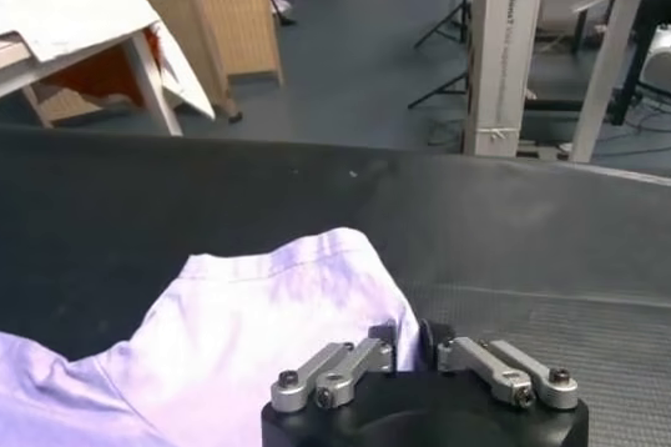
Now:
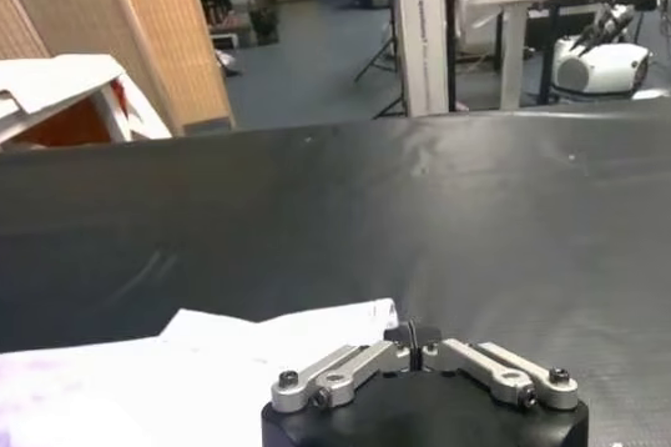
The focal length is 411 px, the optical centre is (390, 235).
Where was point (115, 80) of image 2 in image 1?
[149, 28]
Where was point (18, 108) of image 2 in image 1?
[29, 54]
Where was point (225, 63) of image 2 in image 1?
[280, 9]
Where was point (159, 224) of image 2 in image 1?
[114, 304]
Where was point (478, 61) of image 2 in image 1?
[554, 41]
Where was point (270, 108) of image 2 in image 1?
[321, 66]
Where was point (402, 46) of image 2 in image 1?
[478, 24]
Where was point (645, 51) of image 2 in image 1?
out of view
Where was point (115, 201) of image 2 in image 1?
[71, 242]
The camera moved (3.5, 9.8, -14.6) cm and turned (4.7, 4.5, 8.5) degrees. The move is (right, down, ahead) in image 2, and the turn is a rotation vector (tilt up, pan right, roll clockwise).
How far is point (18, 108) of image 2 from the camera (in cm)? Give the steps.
In image 1: (29, 54)
Lens distortion: small
With the camera's turn undone = (29, 54) rotated by (-4.7, -4.5, -8.5) degrees = (-43, 140)
Disparity in x = -43 - 18 = -61 px
Pixels from centre = -43 - 390 = -433 px
Depth = (focal length * move right - pixels from centre * move ahead) / disparity = (411 * 3.5 - (-433) * (-14.6)) / (-61) = (1438.5 - 6321.8) / (-61) = -4883.3 / (-61) = 80.1 cm
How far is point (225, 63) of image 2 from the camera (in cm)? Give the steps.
In image 1: (280, 9)
Lens distortion: small
With the camera's turn undone = (280, 9) rotated by (-4.7, -4.5, -8.5) degrees = (220, 66)
Disparity in x = 220 - 225 = -5 px, too small to triangulate
Depth by eye ≈ 368.5 cm
